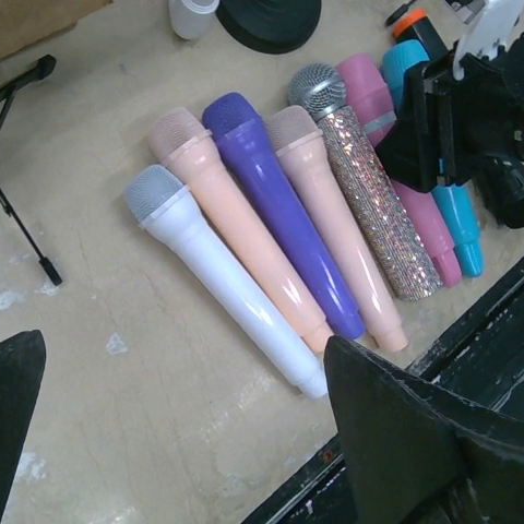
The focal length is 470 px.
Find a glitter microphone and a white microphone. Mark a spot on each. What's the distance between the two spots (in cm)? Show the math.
Glitter microphone: at (318, 86), depth ≈ 40.5 cm
White microphone: at (157, 195), depth ≈ 35.3 cm
Offset in the image plane ≈ 16.7 cm
Depth offset = 40.5 - 35.3 = 5.2 cm
Straight-line distance = √(offset in the image plane² + depth offset²) = √(16.7² + 5.2²) = 17.5 cm
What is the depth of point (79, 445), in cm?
35.8
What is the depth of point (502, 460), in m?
0.060
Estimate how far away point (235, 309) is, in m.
0.374
